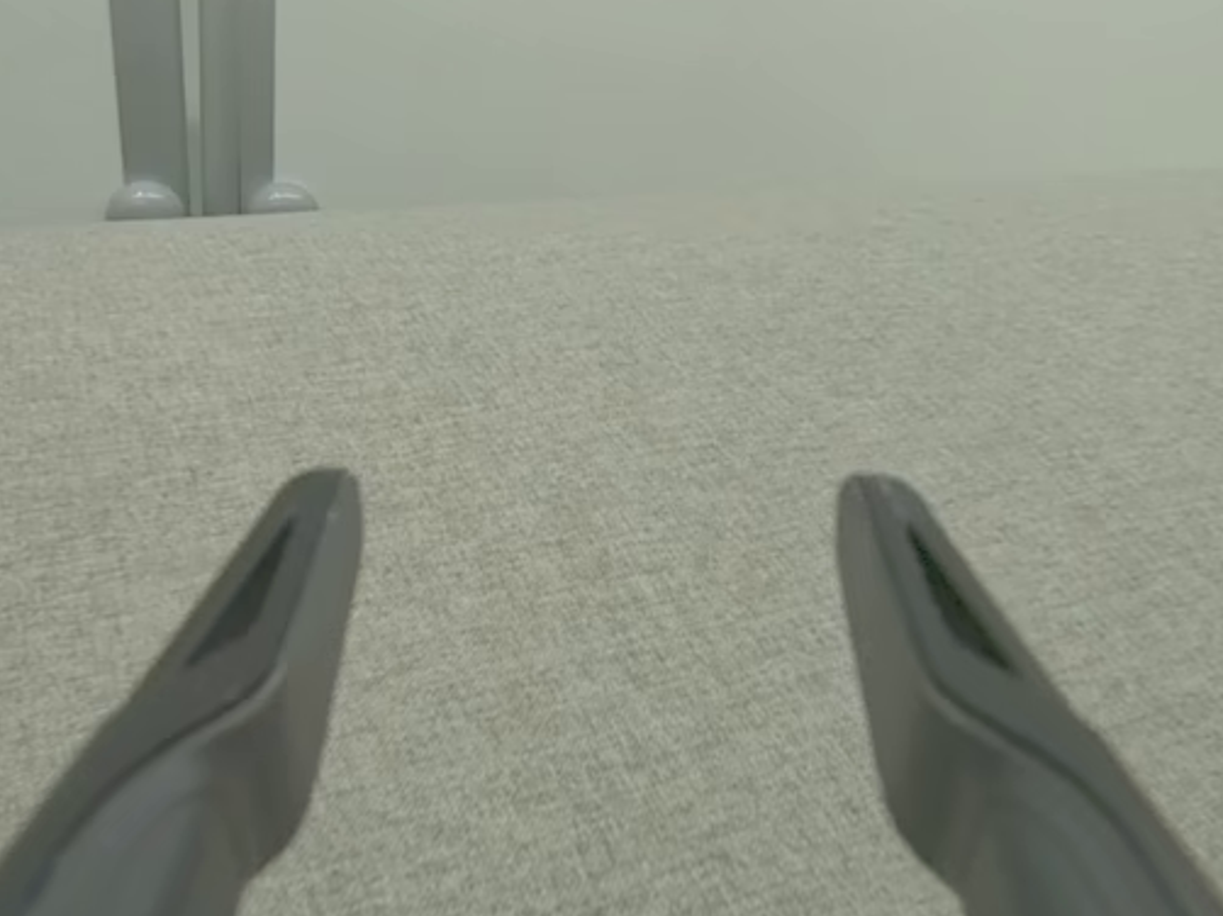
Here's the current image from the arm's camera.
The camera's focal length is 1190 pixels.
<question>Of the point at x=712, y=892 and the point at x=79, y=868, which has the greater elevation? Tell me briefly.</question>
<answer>The point at x=79, y=868 is higher.</answer>
